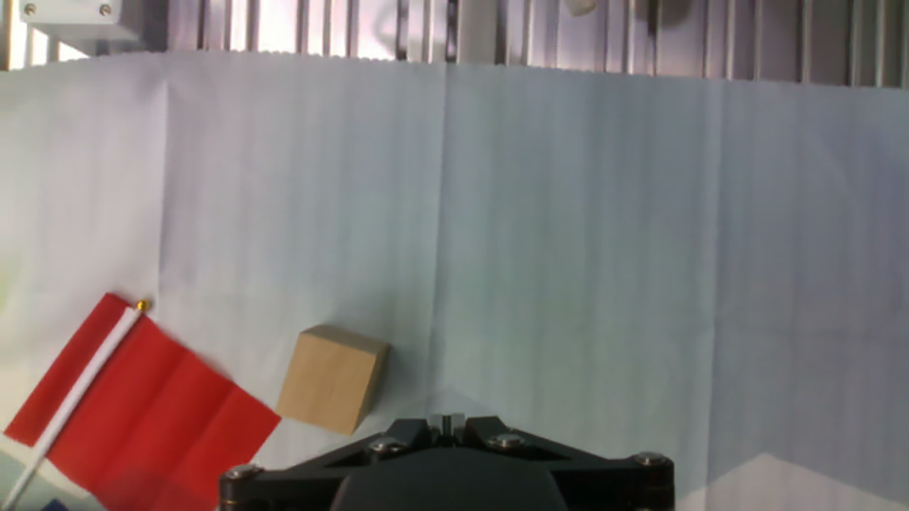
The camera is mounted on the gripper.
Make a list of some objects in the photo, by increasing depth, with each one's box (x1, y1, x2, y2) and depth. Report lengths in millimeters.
1. wooden block: [276, 325, 389, 434]; 452 mm
2. red flag: [6, 294, 280, 511]; 509 mm

